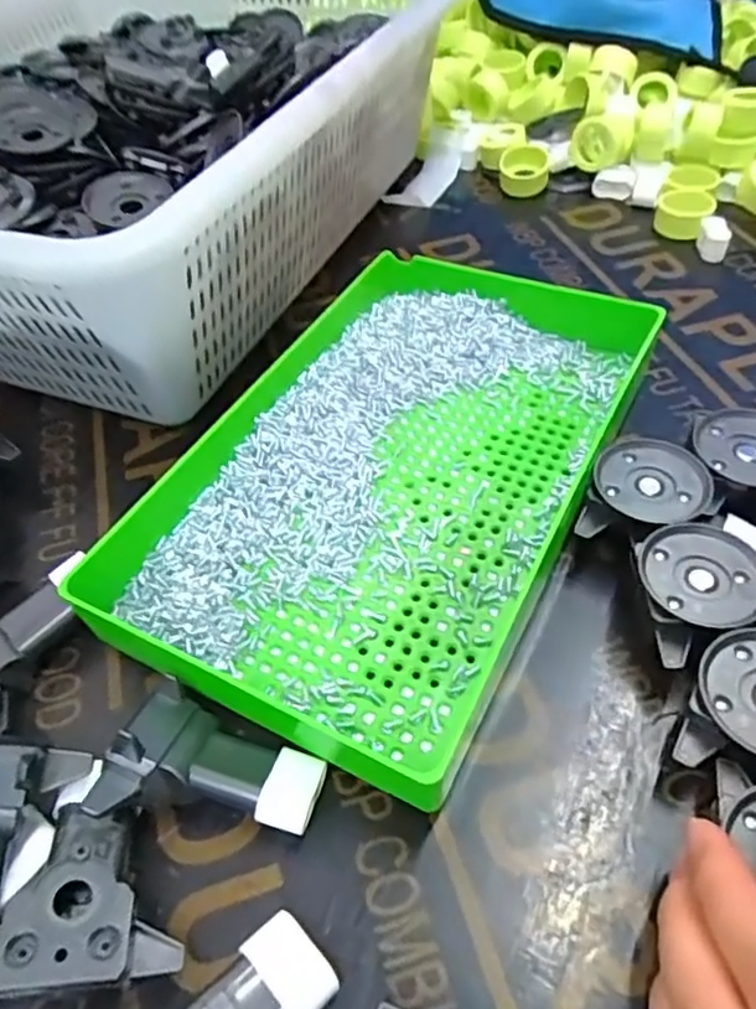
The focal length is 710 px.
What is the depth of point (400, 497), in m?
0.285
